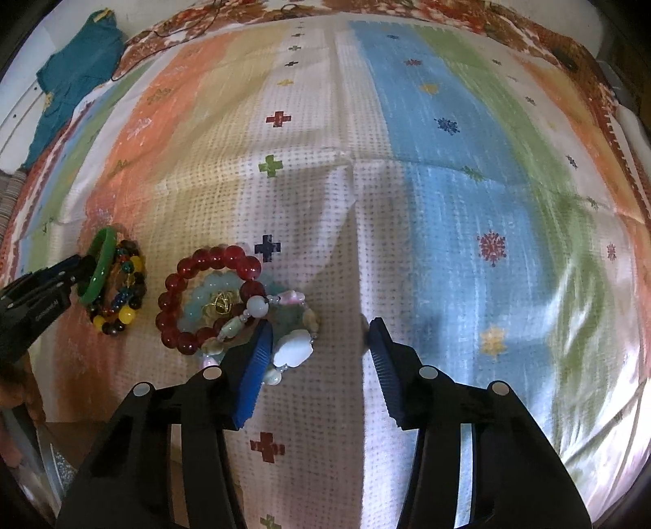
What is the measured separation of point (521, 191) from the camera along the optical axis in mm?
146

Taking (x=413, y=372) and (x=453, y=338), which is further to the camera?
(x=453, y=338)

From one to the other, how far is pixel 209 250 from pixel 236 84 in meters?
0.203

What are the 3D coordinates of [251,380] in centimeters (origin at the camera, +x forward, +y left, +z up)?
(8.0, 2.6, -4.1)

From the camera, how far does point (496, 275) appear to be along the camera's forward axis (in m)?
0.129

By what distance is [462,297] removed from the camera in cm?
12.6

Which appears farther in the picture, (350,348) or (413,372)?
(350,348)

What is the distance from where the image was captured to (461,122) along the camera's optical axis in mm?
172

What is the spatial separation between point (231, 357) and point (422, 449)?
7.2 centimetres

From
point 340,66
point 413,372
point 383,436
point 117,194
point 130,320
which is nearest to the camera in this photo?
point 413,372

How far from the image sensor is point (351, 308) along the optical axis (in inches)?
5.01

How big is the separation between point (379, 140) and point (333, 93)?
74 millimetres

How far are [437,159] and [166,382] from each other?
9.46 inches

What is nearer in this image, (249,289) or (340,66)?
(249,289)

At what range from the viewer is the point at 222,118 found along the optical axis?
186 mm

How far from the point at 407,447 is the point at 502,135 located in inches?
10.26

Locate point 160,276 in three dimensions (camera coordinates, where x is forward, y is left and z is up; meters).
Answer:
(0.146, 0.114, -0.007)

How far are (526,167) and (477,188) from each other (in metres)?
0.081

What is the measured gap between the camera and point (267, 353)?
106mm

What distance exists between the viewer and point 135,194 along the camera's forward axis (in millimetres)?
171

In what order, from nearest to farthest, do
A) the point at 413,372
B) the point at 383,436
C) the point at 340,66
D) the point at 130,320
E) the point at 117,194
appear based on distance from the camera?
the point at 413,372
the point at 383,436
the point at 130,320
the point at 117,194
the point at 340,66

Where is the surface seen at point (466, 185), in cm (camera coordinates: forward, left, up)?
(14.6, -9.7, 5.5)

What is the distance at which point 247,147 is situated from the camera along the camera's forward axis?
0.168 m
